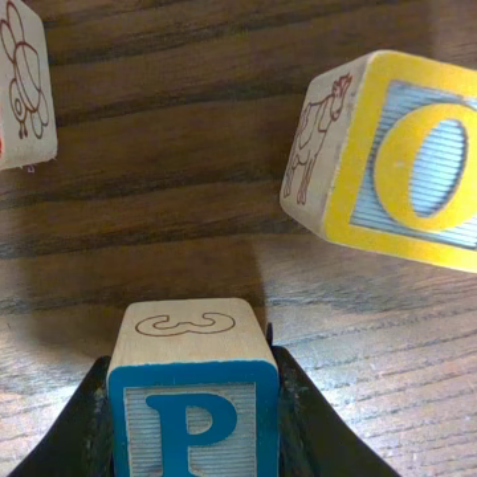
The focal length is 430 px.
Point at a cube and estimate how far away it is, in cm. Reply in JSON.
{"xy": [419, 138], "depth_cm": 6.5}
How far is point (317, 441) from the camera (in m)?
0.06
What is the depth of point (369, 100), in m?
0.06
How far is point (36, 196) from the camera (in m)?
0.10
